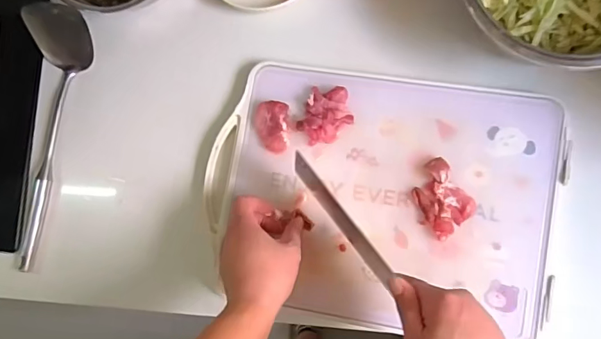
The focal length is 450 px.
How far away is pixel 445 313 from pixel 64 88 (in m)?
0.594

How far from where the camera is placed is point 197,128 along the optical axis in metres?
0.712

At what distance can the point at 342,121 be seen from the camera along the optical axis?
1.876 feet

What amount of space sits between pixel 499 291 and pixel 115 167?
1.825ft

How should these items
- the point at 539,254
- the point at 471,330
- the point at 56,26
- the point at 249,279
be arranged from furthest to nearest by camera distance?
the point at 56,26 → the point at 539,254 → the point at 249,279 → the point at 471,330

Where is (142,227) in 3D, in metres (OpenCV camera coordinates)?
(-0.239, 0.088, 0.692)

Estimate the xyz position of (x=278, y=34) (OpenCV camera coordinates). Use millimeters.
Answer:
(-34, -209, 709)

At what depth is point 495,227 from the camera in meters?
0.541

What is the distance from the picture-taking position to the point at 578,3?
52.1 cm

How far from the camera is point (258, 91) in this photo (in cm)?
60.5

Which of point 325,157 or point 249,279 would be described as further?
point 325,157

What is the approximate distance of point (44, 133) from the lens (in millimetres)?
677

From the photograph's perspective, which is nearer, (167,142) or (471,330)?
(471,330)

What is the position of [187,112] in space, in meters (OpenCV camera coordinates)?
(-0.175, -0.088, 0.711)

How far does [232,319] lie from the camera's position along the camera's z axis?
1.379 feet

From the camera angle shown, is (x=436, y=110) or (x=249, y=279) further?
(x=436, y=110)

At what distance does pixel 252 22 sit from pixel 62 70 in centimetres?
29.1

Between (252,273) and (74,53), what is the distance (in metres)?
0.433

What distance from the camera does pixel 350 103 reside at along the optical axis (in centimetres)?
58.1

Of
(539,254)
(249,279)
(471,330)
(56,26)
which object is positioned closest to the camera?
(471,330)

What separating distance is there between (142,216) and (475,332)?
1.658 ft

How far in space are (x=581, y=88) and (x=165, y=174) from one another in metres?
0.636

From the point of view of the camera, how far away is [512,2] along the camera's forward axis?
539 mm
